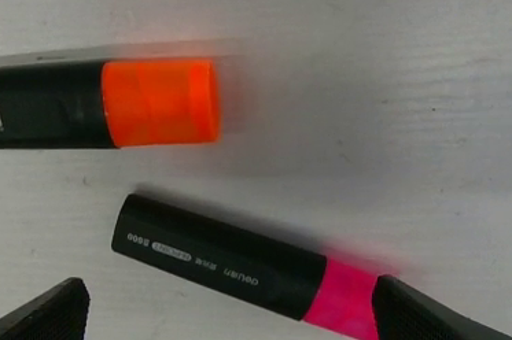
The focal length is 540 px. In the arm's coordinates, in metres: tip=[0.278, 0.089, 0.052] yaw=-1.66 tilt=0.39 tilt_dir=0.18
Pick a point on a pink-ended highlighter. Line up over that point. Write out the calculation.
Pink-ended highlighter: pixel (251, 269)
Spot straight below the gripper: (245, 197)
Offset right in the picture ~ 0.004 m
Offset up in the picture ~ -0.019 m
Picture right, in the arm's axes = (cos(yaw), sin(yaw)) = (cos(-1.66), sin(-1.66)) = (-0.089, -0.996)
Picture up, in the arm's axes = (-sin(yaw), cos(yaw)) = (0.996, -0.089)
Move = offset right * picture right + offset up * picture up = 0.004 * (-0.089, -0.996) + (-0.019) * (0.996, -0.089) = (-0.019, -0.002) m
Target = tip + move = (0.278, 0.089) + (-0.019, -0.002) = (0.259, 0.087) m
Distance to move = sqrt((-0.019)**2 + (-0.002)**2) = 0.019 m
Already lined up (within 0.02 m)? 0.019 < 0.02, so yes
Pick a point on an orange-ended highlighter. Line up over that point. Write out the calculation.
Orange-ended highlighter: pixel (59, 104)
Spot straight below the gripper: (245, 197)
Offset right in the picture ~ -0.056 m
Offset up in the picture ~ 0.037 m
Picture right, in the arm's axes = (cos(yaw), sin(yaw)) = (cos(-1.66), sin(-1.66)) = (-0.089, -0.996)
Picture up, in the arm's axes = (-sin(yaw), cos(yaw)) = (0.996, -0.089)
Move = offset right * picture right + offset up * picture up = -0.056 * (-0.089, -0.996) + 0.037 * (0.996, -0.089) = (0.042, 0.052) m
Target = tip + move = (0.278, 0.089) + (0.042, 0.052) = (0.320, 0.141) m
Distance to move = sqrt(0.042**2 + 0.052**2) = 0.067 m
Already lined up (within 0.02 m)? 0.067 >= 0.02, so no
